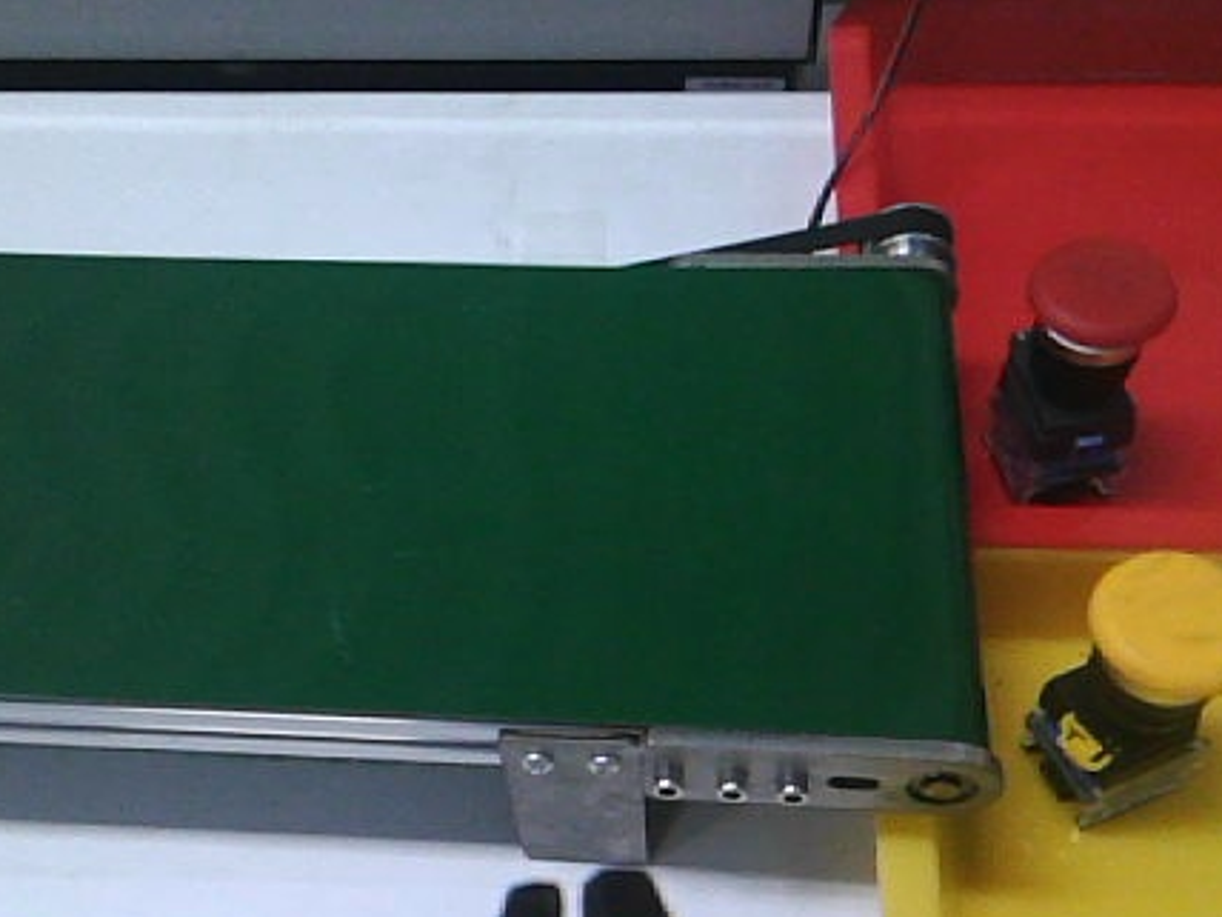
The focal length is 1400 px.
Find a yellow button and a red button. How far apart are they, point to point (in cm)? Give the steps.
Yellow button: at (1177, 624), depth ≈ 31.7 cm
Red button: at (1100, 292), depth ≈ 37.4 cm
Difference across the image ≈ 8.7 cm
Depth difference = 37.4 - 31.7 = 5.7 cm
Total distance = √(difference across the image² + depth difference²) = √(8.7² + 5.7²) = 10.4 cm
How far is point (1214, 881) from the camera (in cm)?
36.3
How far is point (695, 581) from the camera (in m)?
0.341
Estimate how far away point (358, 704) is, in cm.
32.8
